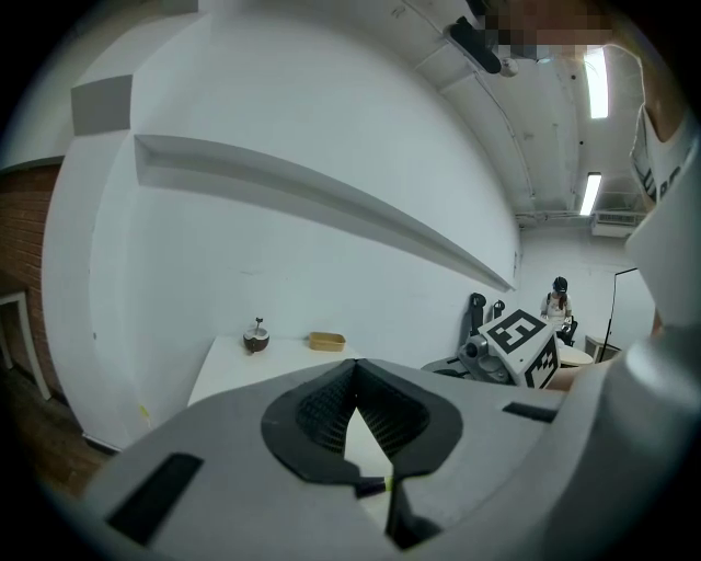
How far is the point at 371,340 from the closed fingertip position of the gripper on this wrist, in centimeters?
98.2

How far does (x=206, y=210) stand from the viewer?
0.521m

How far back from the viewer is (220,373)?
0.381 metres

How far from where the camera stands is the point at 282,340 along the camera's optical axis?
0.727m

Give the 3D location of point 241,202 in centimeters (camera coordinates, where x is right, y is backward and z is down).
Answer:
(-47.4, -59.1, -32.8)

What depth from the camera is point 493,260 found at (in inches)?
70.85

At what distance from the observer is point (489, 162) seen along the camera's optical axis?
1.752 m

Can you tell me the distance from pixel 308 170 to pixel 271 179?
196 mm

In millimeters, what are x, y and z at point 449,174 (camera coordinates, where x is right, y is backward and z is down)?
(795, -1110, -856)

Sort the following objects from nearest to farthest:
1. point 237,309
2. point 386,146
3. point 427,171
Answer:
point 237,309, point 386,146, point 427,171

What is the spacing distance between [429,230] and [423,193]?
25.0 cm

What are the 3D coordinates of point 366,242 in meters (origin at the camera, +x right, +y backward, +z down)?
(0.079, -0.929, -0.208)

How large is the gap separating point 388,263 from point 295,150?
2.569ft

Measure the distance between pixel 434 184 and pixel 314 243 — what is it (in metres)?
0.926

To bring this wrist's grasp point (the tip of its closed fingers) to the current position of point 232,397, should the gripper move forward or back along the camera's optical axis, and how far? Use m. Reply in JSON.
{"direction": "back", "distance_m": 0.056}

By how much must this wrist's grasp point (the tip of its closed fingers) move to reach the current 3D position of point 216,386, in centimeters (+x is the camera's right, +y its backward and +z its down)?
(-37.6, -21.4, 23.7)

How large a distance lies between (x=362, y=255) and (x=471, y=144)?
6.907ft

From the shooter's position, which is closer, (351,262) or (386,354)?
(351,262)

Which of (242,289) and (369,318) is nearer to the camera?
(242,289)

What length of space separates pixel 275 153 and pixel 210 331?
0.774 m

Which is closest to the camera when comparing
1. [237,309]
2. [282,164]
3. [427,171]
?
[282,164]

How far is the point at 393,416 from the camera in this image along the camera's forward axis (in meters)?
0.065

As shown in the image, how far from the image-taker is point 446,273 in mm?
1414

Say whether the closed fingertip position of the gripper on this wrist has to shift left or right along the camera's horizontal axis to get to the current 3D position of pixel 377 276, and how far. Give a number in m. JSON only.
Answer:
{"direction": "right", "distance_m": 0.142}

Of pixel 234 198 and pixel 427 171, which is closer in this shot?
pixel 234 198

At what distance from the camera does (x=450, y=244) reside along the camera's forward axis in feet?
4.029

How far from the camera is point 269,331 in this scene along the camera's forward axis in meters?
0.705
